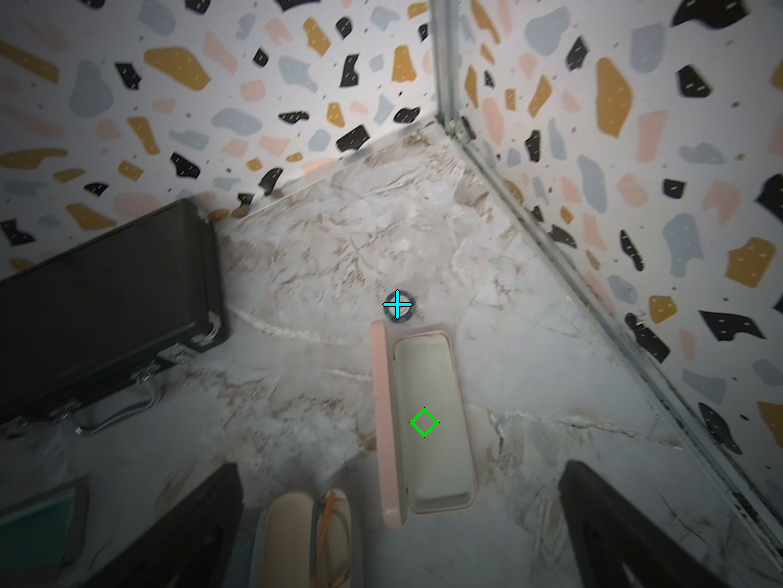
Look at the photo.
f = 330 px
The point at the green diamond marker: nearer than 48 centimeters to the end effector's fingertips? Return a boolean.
True
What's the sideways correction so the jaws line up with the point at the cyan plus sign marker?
1.2 centimeters left.
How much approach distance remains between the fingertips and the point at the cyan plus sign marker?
Roughly 30.0 centimeters.
